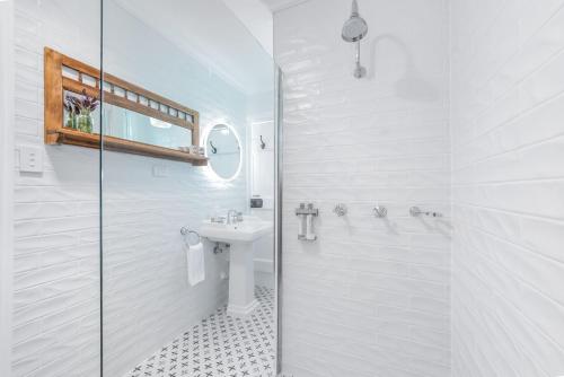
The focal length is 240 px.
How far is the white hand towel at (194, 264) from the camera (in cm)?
134.0
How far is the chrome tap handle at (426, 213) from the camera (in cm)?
115.8
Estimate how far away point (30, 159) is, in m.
1.00
